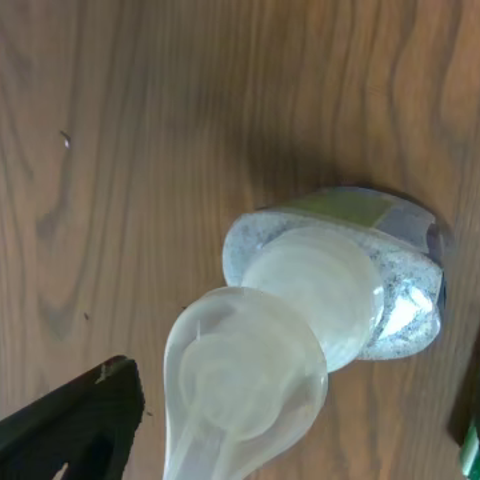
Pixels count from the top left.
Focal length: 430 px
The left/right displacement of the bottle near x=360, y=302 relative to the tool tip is 16 mm right.
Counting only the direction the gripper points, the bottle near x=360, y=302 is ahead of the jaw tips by 27 mm.
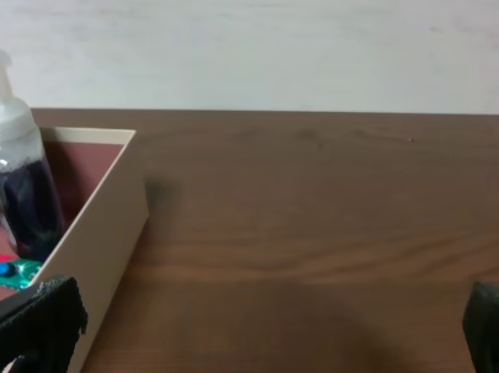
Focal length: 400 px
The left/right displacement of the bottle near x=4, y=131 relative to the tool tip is 188 mm left.
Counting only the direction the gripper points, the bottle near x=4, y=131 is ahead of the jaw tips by 193 mm.
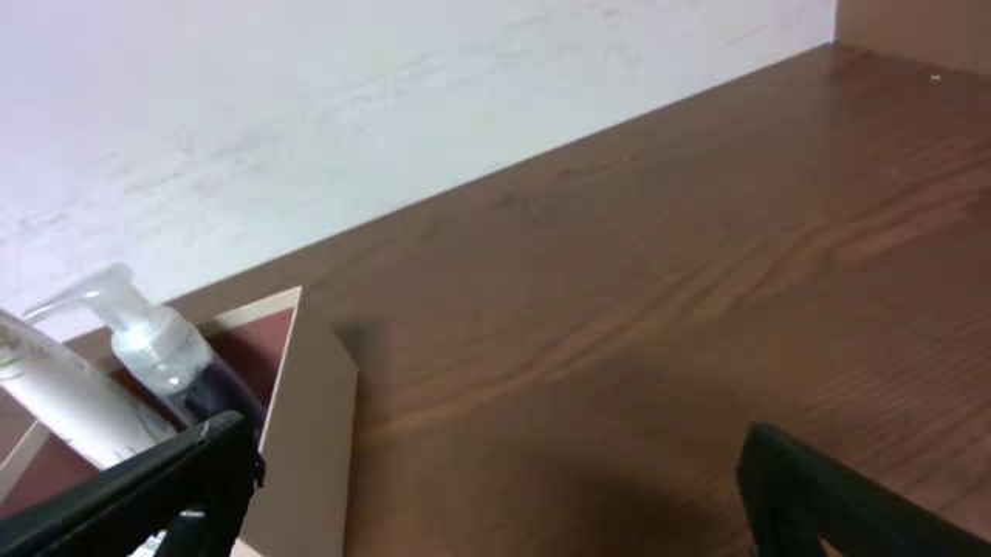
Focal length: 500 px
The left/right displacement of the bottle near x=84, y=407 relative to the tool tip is 259 mm left.
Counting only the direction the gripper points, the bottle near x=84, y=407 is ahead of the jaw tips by 179 mm.
